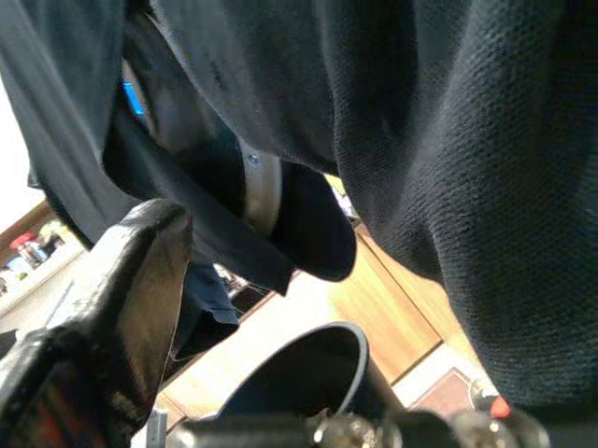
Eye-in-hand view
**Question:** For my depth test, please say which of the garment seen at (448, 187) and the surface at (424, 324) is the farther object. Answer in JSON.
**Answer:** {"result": "surface at (424, 324)"}

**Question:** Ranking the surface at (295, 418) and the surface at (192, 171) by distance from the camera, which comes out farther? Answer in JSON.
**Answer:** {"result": "surface at (192, 171)"}

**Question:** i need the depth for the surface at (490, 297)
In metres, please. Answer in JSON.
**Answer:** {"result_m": 0.067}

